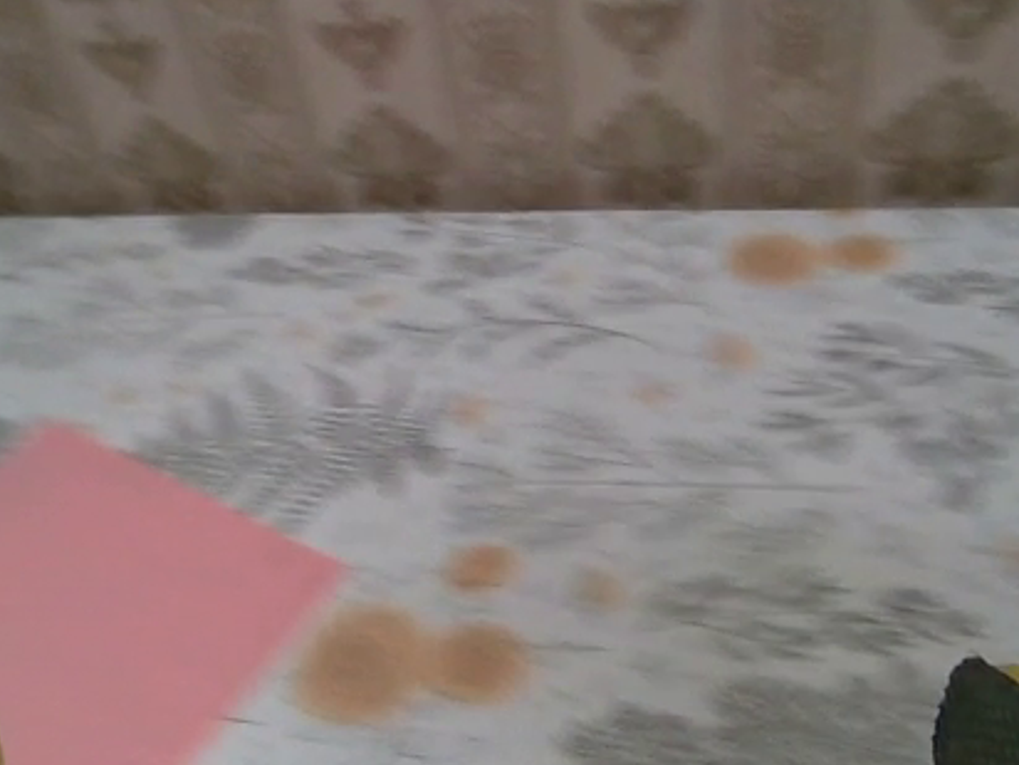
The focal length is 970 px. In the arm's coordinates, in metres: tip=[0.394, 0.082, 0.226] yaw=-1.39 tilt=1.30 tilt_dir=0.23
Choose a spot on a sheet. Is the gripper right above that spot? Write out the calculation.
Sheet: pixel (35, 625)
Going straight down, the gripper lands: below the picture
Offset right in the picture: about -0.210 m
Offset up in the picture: about 0.168 m
Picture right, in the arm's axes = (cos(yaw), sin(yaw)) = (cos(-1.39), sin(-1.39)) = (0.180, -0.984)
Picture up, in the arm's axes = (-sin(yaw), cos(yaw)) = (0.984, 0.180)
Move = offset right * picture right + offset up * picture up = -0.210 * (0.180, -0.984) + 0.168 * (0.984, 0.180) = (0.128, 0.237) m
Goal = tip + move = (0.394, 0.082) + (0.128, 0.237) = (0.522, 0.319) m
Length of the move = sqrt(0.128^2 + 0.237^2) = 0.269 m
Lined up (within 0.02 m)? 0.269 >= 0.02, so no
